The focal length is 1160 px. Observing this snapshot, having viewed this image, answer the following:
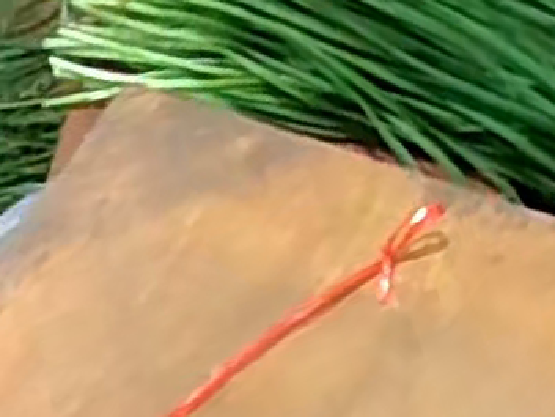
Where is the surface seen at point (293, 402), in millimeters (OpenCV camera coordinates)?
(7, 84, 512)

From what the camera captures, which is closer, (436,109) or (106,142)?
(106,142)

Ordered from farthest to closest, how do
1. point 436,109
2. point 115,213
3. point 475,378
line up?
point 436,109 → point 115,213 → point 475,378

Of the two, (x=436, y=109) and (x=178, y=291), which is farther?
(x=436, y=109)

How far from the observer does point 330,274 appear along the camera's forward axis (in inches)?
21.59

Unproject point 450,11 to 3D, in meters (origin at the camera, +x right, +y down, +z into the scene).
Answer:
(0.112, -0.127, 0.745)

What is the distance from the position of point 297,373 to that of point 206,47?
31.7 cm

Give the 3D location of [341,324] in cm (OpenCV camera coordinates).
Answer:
(3.0, 5.3, 53.3)

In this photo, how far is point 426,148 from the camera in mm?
714

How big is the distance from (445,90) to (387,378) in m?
0.270

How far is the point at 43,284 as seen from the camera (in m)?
0.551

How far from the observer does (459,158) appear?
2.366 ft

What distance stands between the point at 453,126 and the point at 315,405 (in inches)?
11.07

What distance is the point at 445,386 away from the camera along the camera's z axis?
0.510m

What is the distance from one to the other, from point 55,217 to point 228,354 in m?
0.118

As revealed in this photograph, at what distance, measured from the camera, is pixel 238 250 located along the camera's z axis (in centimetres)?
55.5

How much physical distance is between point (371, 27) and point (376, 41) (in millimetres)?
11

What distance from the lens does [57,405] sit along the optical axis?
0.516 meters

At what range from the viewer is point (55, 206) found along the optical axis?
58.2 cm

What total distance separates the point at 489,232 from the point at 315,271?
0.284ft

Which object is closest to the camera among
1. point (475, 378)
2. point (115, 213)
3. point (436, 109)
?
point (475, 378)

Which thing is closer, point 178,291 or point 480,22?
point 178,291

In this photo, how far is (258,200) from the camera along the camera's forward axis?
574mm
